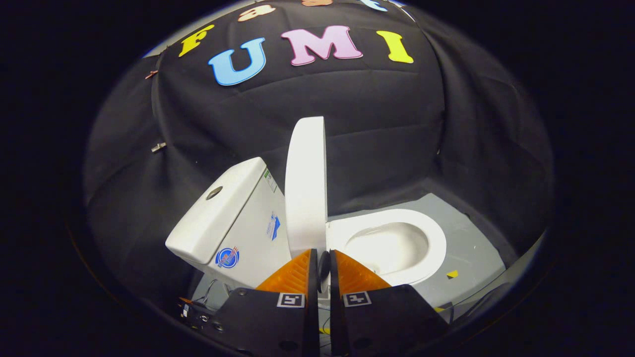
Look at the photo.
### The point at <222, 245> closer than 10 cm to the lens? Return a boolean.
false

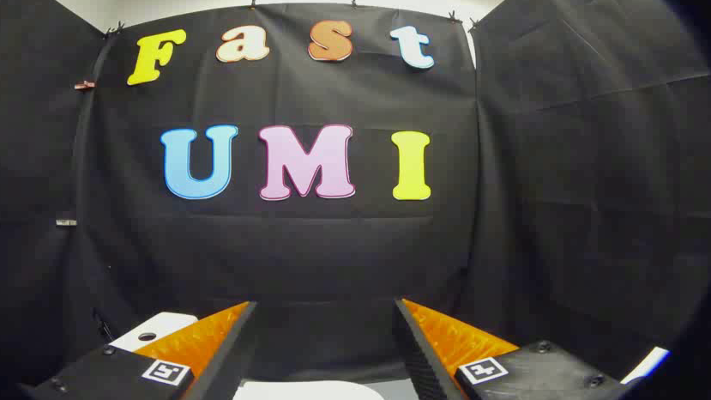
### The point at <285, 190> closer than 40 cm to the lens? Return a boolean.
false

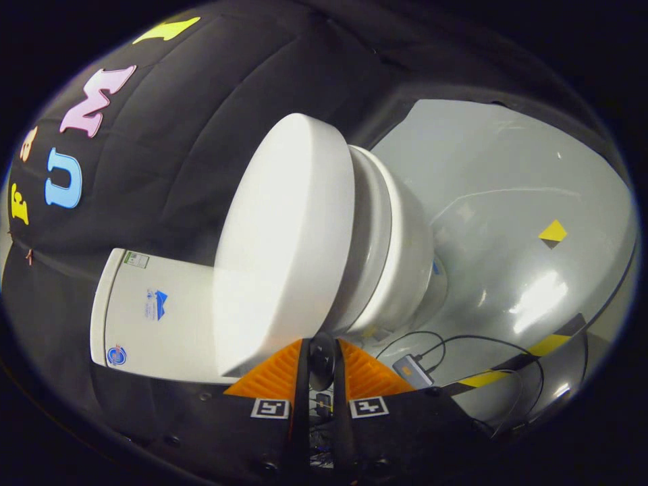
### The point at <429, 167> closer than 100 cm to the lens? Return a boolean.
true

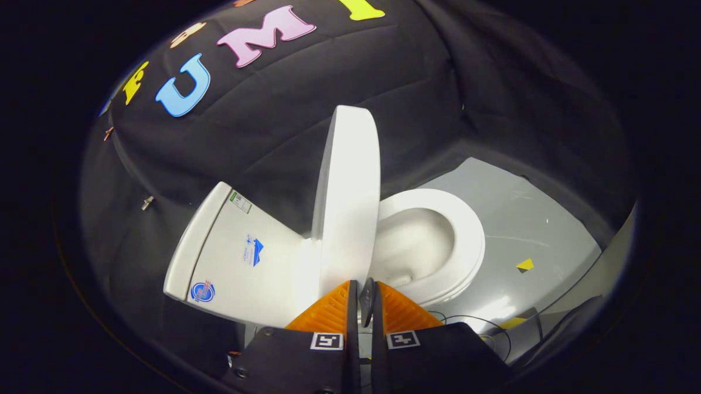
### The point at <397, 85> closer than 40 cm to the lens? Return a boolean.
false

